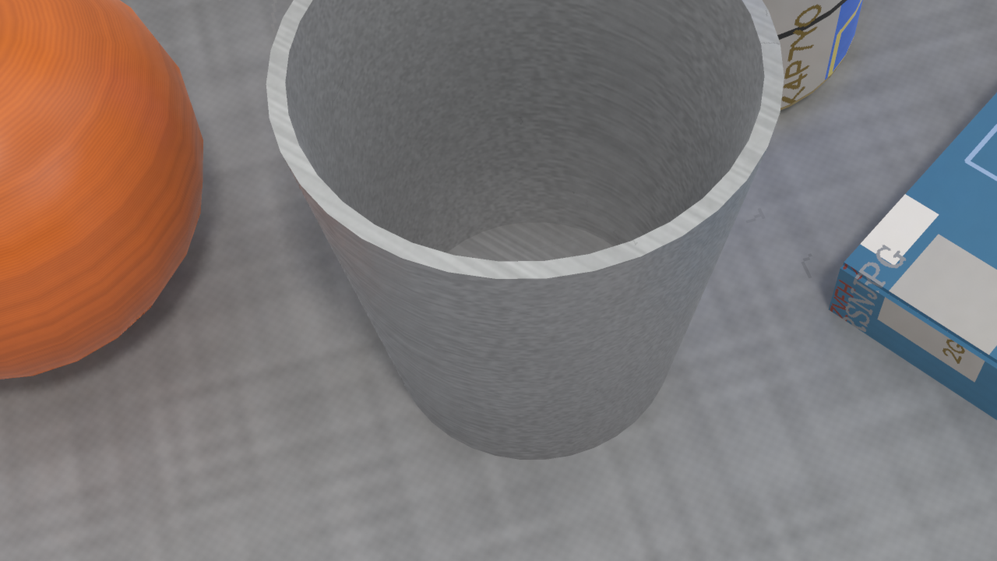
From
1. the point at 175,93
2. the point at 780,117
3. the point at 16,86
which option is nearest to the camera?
the point at 16,86

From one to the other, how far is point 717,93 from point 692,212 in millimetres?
45

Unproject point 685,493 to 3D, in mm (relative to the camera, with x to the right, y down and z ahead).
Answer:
(35, 40, 277)

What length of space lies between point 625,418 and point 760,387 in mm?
31

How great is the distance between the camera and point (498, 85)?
28.0cm

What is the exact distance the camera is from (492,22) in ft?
0.88

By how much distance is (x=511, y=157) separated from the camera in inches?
11.58

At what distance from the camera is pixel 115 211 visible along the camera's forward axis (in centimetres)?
25.5

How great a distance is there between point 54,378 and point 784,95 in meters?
0.17

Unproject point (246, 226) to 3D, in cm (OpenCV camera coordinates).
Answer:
(-5.4, -1.2, 31.6)

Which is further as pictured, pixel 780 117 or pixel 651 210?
pixel 780 117

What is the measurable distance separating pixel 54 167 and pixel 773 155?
154mm

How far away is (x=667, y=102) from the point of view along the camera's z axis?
267 millimetres

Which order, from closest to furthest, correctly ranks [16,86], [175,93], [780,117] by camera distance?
[16,86]
[175,93]
[780,117]

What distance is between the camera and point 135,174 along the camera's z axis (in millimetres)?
257

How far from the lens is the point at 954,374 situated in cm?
28.3

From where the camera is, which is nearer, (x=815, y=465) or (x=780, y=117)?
(x=815, y=465)

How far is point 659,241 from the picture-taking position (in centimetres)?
20.9

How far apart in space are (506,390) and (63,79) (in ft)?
0.30

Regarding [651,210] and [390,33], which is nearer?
[390,33]

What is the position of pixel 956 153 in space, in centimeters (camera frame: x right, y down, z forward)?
(9.3, -2.6, 29.8)

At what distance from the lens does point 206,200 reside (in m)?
0.32

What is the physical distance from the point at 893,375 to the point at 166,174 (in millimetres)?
146
